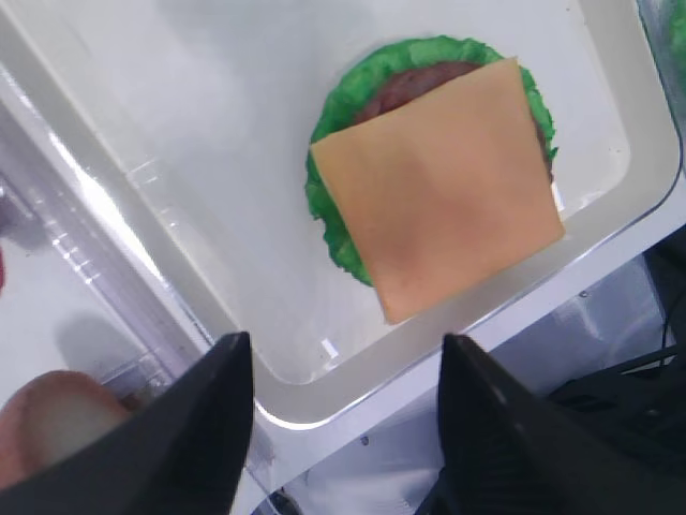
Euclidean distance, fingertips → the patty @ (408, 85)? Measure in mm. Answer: 122 millimetres.
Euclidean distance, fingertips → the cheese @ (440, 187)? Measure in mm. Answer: 106 millimetres.
